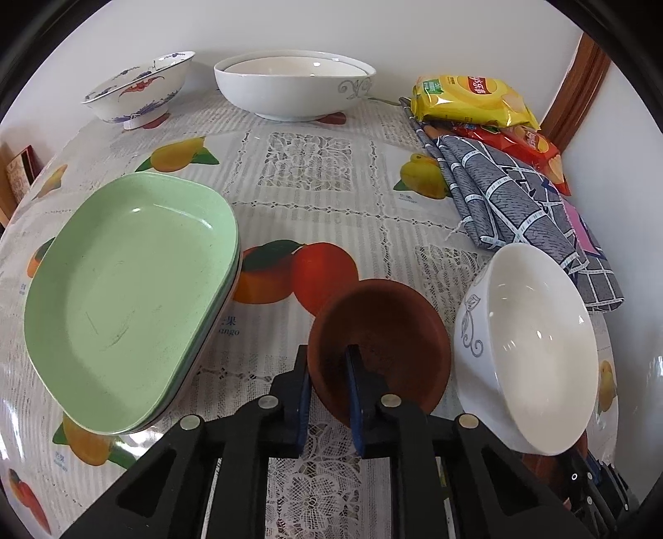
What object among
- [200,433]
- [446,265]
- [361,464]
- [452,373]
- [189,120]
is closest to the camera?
[200,433]

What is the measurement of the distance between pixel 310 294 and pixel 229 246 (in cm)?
5.8

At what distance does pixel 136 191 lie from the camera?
0.130 metres

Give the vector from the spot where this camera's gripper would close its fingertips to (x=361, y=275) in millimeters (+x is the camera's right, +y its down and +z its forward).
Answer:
(21, -43, 30)

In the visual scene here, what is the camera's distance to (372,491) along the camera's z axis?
0.333 ft

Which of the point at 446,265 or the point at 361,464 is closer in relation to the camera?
the point at 361,464

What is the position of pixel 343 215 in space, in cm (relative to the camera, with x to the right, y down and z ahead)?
(1.2, -5.4, 18.2)

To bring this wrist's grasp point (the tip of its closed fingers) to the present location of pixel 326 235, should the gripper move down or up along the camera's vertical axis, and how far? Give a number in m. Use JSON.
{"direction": "up", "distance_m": 0.071}

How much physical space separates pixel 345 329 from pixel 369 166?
0.164 meters

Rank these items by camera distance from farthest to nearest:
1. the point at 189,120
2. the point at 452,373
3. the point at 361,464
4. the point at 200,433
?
the point at 189,120, the point at 452,373, the point at 361,464, the point at 200,433

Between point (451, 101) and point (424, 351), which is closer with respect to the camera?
point (424, 351)

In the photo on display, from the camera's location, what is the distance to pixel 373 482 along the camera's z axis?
10.4 cm

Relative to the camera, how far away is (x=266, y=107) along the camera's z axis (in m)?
0.210

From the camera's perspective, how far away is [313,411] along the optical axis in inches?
4.75

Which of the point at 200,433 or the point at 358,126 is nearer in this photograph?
the point at 200,433

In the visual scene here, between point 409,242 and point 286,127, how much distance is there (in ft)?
0.575

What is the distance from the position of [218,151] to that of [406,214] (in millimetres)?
179

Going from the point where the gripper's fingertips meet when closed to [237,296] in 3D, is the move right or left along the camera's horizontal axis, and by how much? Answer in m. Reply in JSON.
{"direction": "left", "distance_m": 0.053}

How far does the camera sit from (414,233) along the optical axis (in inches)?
7.27

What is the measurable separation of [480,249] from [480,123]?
0.688 feet

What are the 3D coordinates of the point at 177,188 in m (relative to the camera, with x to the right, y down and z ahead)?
(-0.091, -0.061, 0.127)

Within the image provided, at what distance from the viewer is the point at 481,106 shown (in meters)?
0.222

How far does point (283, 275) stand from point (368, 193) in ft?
0.340

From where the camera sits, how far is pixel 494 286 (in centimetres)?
10.9

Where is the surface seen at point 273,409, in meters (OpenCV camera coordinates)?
(-0.017, 0.037, 0.072)

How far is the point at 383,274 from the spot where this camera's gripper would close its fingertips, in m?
0.066

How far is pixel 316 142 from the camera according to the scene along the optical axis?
0.220 metres
